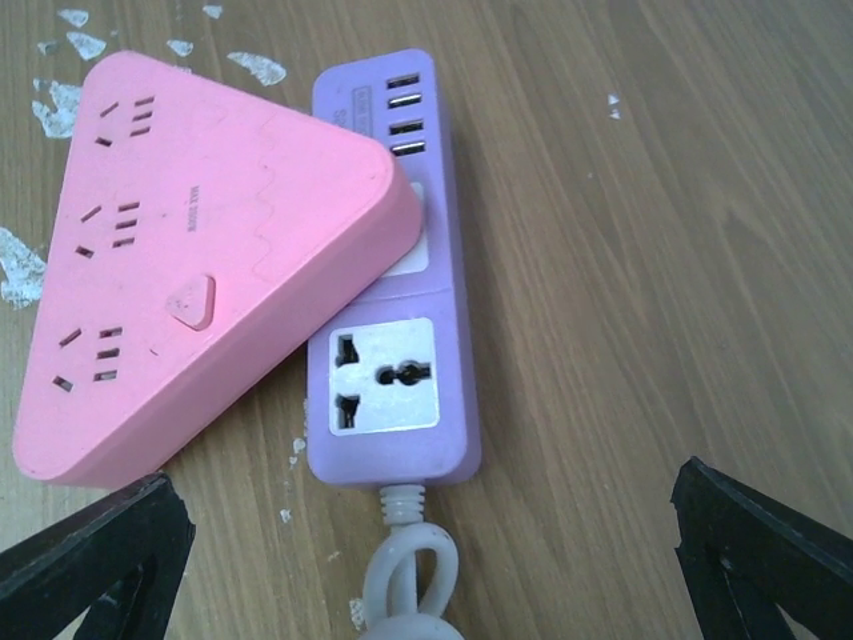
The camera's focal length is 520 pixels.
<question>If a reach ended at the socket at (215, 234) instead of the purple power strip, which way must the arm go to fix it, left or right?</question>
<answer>Right</answer>
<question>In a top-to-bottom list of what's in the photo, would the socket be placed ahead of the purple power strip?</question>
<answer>Yes</answer>
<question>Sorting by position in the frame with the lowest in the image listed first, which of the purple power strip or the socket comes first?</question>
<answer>The purple power strip</answer>
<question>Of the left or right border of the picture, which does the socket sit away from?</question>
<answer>Right</answer>
